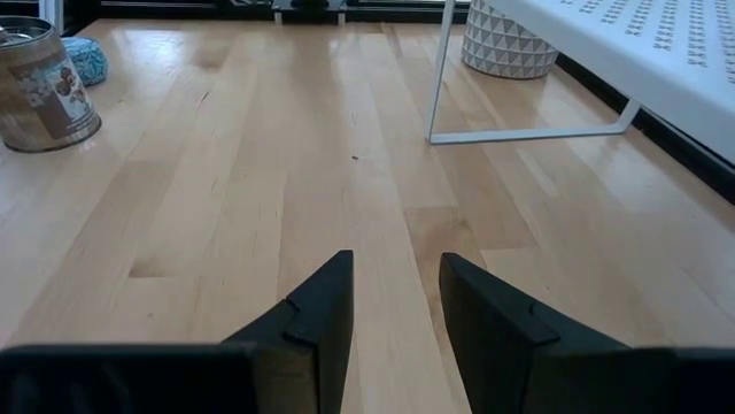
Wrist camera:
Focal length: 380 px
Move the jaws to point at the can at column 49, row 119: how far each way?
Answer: Left 0.278 m, up 0.014 m
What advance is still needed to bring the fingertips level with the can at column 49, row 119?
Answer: About 0.224 m
